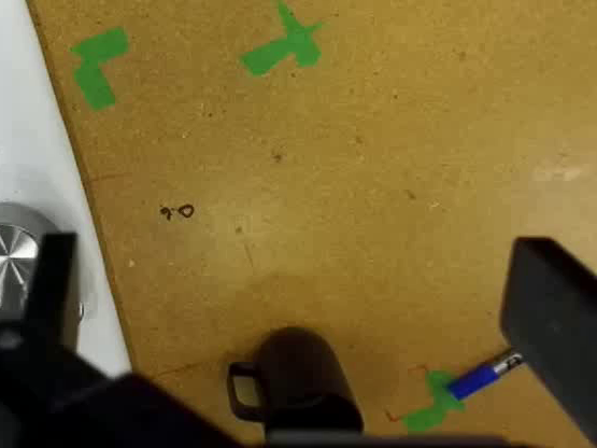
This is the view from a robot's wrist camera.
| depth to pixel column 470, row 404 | 85.2 centimetres. |
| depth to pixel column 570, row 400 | 15.0 centimetres. |
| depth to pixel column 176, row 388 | 77.9 centimetres. |
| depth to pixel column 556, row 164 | 74.6 centimetres. |
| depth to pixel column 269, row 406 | 66.9 centimetres. |
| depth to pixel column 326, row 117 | 68.5 centimetres. |
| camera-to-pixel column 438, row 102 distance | 69.8 centimetres. |
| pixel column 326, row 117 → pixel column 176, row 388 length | 30.4 centimetres. |
